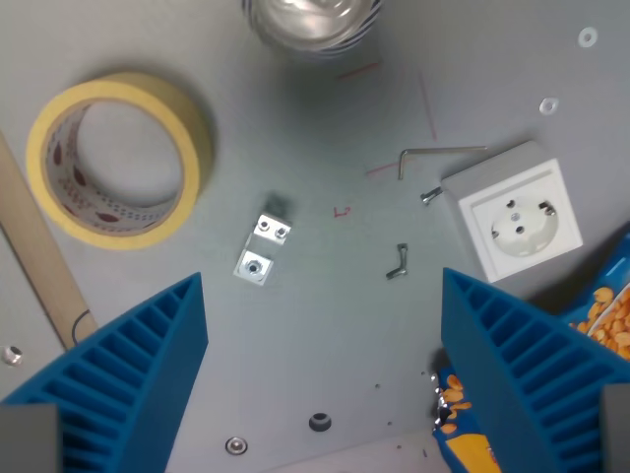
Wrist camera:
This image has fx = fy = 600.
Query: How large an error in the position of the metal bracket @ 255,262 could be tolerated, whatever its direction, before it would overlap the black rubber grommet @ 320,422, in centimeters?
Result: 13.3
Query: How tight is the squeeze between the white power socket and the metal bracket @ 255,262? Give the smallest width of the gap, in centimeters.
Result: 10.3
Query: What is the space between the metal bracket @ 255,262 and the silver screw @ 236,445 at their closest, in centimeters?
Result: 15.1
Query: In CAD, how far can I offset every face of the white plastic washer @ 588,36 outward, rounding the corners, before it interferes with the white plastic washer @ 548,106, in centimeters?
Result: 3.4
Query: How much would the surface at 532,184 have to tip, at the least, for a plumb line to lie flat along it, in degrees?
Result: 80
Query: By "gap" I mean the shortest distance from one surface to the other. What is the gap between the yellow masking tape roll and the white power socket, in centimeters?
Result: 15.0
